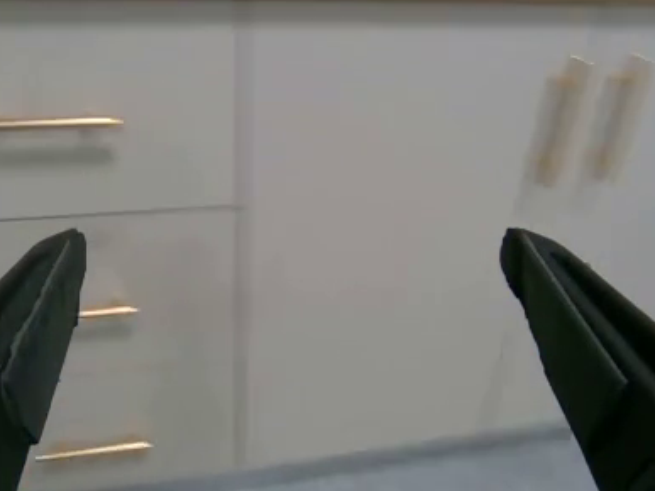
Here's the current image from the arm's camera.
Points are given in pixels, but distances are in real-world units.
The distance from the point at (99, 92) to the point at (100, 229) is 16.0 centimeters.
In camera coordinates, the point at (489, 21) has a depth of 65.4 centimeters.
Between the point at (99, 92) and the point at (588, 0), the one closer to the camera is the point at (99, 92).
Between the point at (451, 71) and the point at (577, 55), the distance is 16.9 centimeters.
From where the picture was taken, the point at (100, 229) is about 62.0 centimeters away.
The camera sees the point at (577, 55) at a depth of 71.7 centimeters.
In the comparison between the point at (451, 71) and the point at (638, 182), the closer to the camera is the point at (451, 71).
